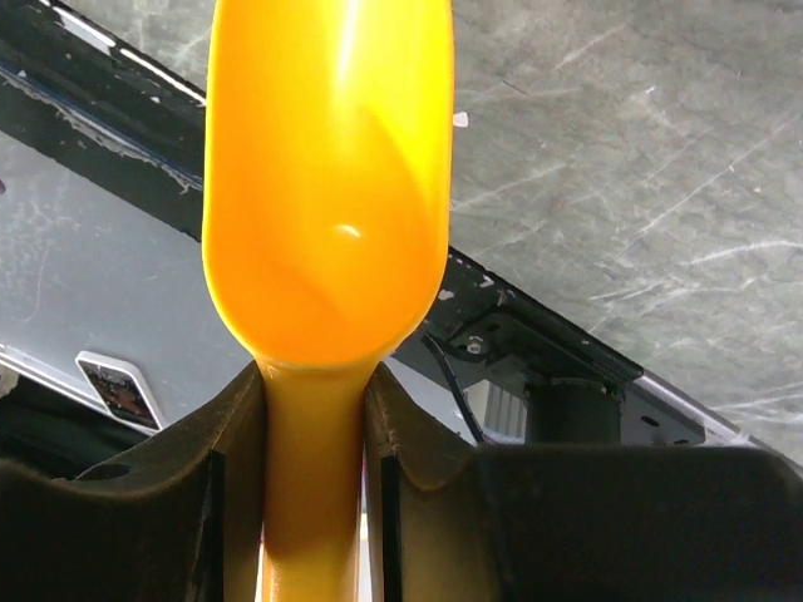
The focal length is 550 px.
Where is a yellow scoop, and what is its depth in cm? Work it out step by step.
Pixel: (330, 84)
Opposite edges: (212, 295), (431, 303)
Apparent span = sqrt((431 - 212)**2 + (303 - 295)**2) = 219 px
Real span ~ 5.1 cm
Distance from the camera = focal length * real span / apparent span = 550 * 5.1 / 219 = 12.8 cm
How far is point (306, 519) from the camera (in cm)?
12.3
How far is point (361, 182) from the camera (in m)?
0.12
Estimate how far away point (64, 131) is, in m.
0.35
